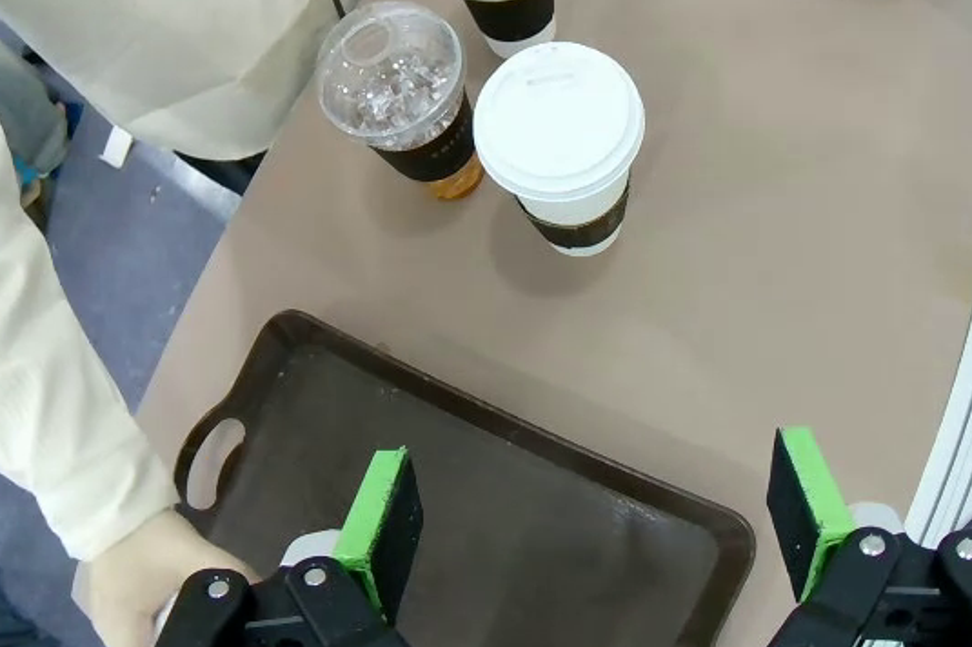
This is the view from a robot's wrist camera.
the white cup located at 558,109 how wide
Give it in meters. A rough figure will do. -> My estimate is 0.08 meters.
